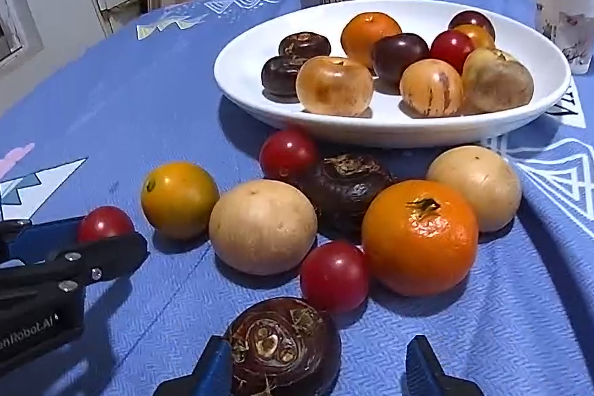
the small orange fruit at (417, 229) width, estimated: 1.7 inches
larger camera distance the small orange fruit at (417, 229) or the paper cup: the paper cup
